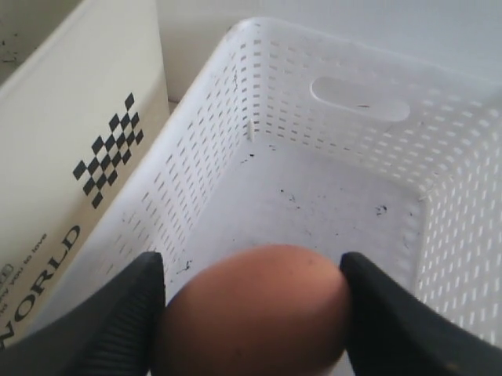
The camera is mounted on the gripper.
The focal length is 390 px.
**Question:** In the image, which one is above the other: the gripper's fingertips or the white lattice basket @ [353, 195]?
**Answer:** the white lattice basket @ [353, 195]

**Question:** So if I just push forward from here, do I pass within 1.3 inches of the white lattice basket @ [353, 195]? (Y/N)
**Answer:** N

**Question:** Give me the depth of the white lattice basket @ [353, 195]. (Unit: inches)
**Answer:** 9.5 inches

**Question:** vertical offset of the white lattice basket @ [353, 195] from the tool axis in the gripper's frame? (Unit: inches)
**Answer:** 1.0 inches down

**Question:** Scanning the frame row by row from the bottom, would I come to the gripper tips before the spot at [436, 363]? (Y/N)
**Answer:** N

